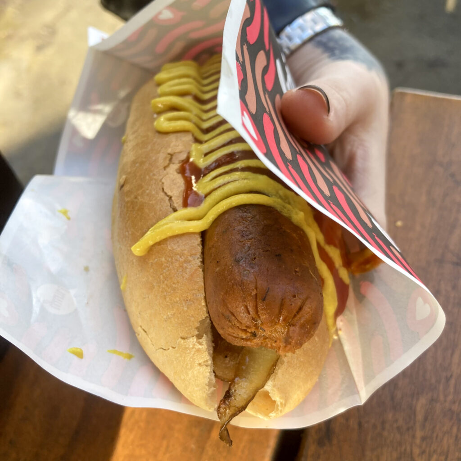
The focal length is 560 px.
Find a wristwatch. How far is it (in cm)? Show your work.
Location: (307, 28)
Opposite edges: (279, 44), (333, 13)
Size in the image = √((333 - 279)² + (44 - 13)²) = 62 px
Physical size ≈ 3.9 cm
Depth = focal length × physical size / size in the image = 560 × 3.9 / 62 = 35.2 cm
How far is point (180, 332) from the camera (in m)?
0.232
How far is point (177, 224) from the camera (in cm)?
23.3
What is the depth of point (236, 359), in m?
0.231
